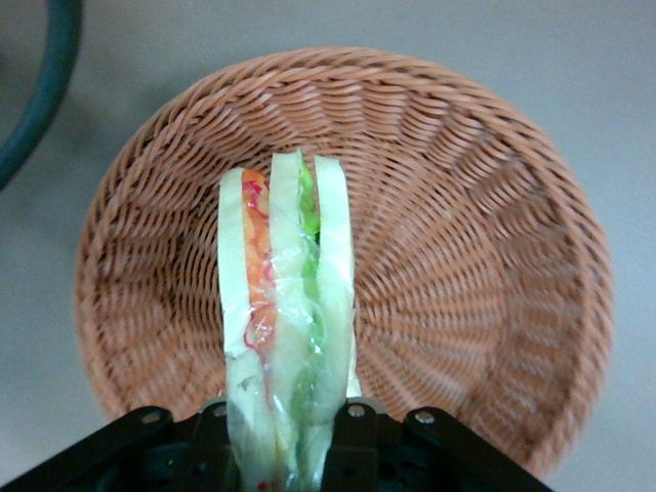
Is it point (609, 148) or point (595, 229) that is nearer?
point (595, 229)

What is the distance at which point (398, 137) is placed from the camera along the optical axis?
0.23 meters

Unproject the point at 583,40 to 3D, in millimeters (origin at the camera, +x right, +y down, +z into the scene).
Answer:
(146, -122, 228)

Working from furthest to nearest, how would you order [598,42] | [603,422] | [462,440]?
1. [603,422]
2. [598,42]
3. [462,440]

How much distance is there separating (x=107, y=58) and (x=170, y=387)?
21.2 centimetres

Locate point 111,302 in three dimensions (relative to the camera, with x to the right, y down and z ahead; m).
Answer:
(-0.128, 0.030, 0.231)

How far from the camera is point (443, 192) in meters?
0.24

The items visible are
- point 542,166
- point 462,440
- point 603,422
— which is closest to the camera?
point 462,440

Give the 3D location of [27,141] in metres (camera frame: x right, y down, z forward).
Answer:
(-0.198, -0.071, 0.258)

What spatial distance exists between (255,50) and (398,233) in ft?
0.46

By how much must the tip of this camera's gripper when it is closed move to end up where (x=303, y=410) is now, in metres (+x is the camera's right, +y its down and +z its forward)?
(0.005, -0.008, -0.052)

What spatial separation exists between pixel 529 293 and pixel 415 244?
73 millimetres

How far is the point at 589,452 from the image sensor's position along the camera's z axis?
281mm

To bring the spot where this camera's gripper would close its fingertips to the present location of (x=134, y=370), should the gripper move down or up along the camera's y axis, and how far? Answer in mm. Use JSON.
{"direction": "down", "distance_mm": 21}

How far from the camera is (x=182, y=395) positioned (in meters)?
0.26

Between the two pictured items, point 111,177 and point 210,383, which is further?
point 210,383

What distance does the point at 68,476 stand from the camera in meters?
0.09

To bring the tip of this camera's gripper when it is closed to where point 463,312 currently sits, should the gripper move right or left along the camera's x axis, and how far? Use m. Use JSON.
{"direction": "right", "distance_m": 0.095}

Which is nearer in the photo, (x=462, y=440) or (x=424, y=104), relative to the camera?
(x=462, y=440)

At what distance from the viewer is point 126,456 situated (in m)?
0.10

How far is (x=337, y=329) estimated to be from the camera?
121 mm

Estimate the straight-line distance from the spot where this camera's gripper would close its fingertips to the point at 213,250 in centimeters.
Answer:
12.3

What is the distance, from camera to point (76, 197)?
26.5 centimetres

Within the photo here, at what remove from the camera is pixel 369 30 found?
0.23 meters

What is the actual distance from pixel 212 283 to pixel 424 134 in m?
0.16

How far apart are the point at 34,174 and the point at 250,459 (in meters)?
0.26

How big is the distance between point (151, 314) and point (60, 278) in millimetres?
81
